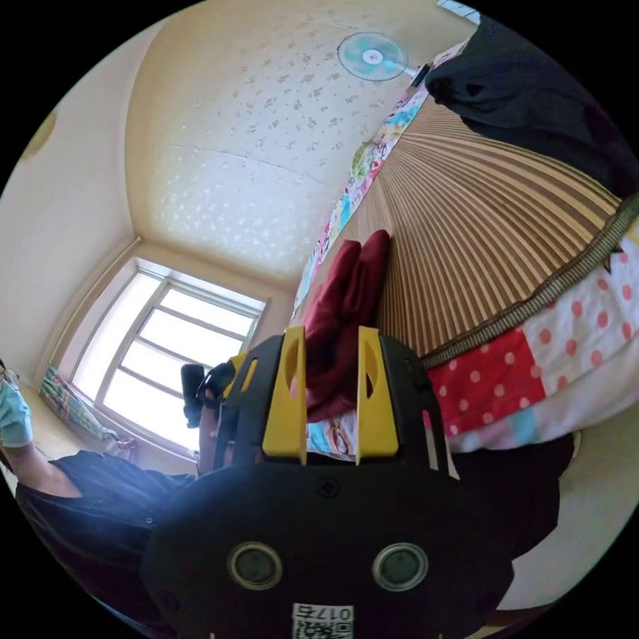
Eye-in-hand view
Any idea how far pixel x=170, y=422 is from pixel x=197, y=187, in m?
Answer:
2.09 m
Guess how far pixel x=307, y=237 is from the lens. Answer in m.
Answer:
1.67 m
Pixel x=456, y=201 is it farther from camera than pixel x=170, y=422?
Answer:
No
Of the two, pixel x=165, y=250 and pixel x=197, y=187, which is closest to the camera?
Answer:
Pixel x=197, y=187
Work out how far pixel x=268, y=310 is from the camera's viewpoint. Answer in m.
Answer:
2.02 m
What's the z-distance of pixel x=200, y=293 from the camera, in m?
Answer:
2.05 m
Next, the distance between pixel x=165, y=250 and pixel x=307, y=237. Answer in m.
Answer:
1.84 m
